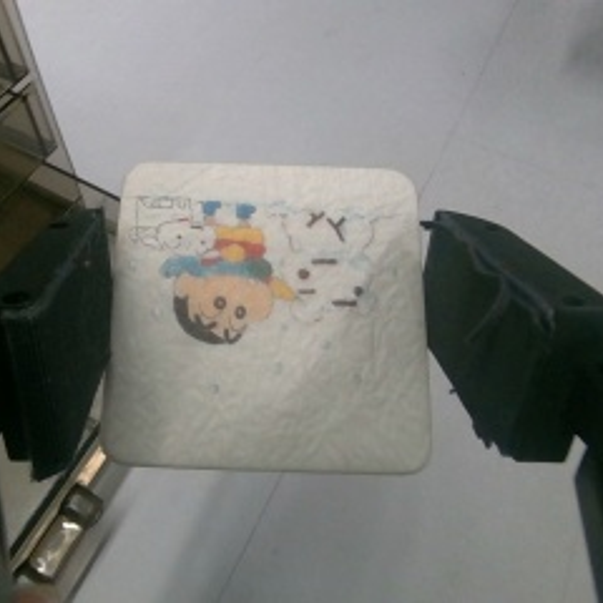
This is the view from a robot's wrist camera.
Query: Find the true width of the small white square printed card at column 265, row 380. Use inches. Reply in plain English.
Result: The span of the small white square printed card at column 265, row 380 from edge to edge is 2.0in.
